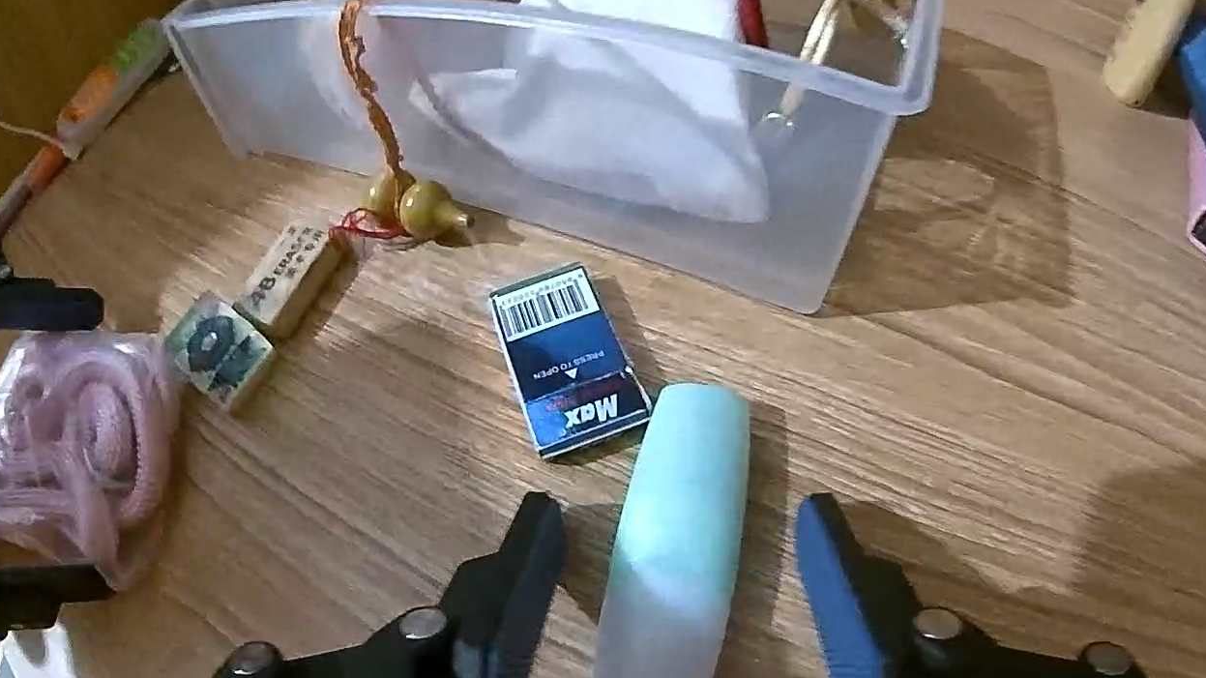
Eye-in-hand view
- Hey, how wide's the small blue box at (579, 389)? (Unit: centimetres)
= 2.6
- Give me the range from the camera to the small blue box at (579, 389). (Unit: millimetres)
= 136
